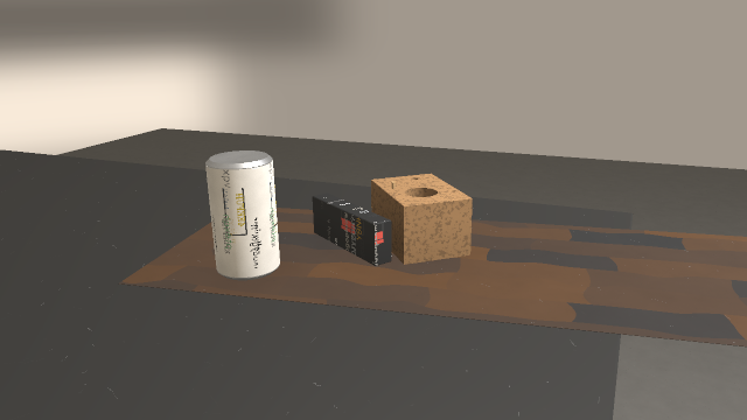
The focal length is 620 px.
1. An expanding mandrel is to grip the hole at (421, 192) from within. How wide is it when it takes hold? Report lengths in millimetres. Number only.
37
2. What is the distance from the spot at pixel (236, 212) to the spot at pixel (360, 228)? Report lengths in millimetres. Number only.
136
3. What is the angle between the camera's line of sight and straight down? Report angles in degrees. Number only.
72
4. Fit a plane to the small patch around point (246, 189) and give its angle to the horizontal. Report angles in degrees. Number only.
90
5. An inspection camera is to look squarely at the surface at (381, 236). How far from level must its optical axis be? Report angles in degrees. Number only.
0
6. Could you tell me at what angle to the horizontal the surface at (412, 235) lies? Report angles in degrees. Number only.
90
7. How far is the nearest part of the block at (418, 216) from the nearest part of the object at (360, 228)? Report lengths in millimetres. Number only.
10
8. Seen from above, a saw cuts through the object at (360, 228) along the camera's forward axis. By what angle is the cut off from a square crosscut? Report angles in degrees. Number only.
55
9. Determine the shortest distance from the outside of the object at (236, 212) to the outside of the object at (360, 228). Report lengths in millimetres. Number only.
77
